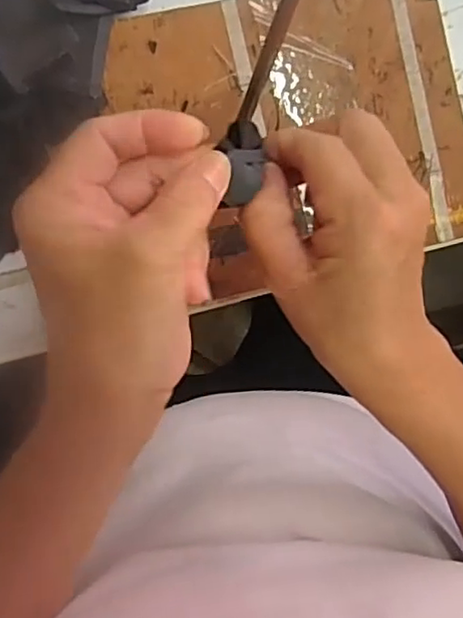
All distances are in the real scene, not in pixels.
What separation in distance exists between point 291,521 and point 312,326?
0.401ft

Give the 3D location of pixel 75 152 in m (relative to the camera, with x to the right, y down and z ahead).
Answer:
(-0.055, -0.057, 0.222)

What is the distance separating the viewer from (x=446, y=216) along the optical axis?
398 millimetres

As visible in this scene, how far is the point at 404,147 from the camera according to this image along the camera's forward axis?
15.51 inches

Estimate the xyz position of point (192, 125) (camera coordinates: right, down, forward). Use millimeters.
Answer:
(-14, -70, 230)

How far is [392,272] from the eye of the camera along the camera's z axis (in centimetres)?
23.4

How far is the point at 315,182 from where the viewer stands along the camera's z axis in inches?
9.16

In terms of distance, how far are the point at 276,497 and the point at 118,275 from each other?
0.592 ft

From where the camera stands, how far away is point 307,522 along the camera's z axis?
32.1 centimetres

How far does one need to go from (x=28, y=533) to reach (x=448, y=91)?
0.344 m

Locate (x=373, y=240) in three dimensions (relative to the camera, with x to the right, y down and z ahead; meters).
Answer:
(0.052, -0.025, 0.224)

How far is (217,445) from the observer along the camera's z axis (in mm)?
370

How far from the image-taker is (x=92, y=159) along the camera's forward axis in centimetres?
22.4

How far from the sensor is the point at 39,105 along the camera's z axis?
34.8 centimetres

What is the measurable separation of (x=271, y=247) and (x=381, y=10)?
22.8cm

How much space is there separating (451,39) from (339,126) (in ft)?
0.699

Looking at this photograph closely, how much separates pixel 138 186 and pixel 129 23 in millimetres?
182

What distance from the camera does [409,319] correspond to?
10.23 inches
